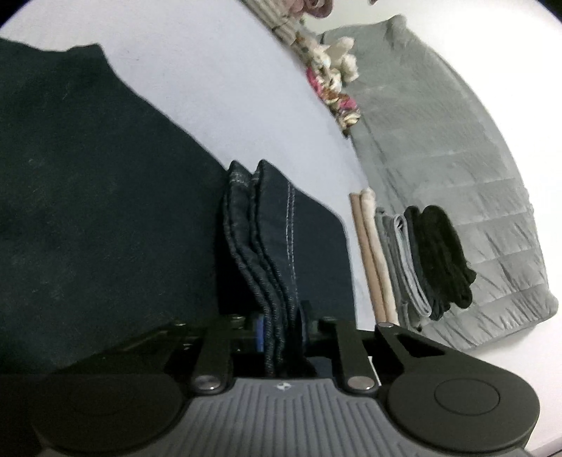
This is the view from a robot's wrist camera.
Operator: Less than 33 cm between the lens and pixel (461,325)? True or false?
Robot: False
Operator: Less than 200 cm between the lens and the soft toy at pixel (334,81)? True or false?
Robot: True
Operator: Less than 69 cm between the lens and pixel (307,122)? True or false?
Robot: True
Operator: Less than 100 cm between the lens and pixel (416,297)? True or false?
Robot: True
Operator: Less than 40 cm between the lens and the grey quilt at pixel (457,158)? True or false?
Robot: False
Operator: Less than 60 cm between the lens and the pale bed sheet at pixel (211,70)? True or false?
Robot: True
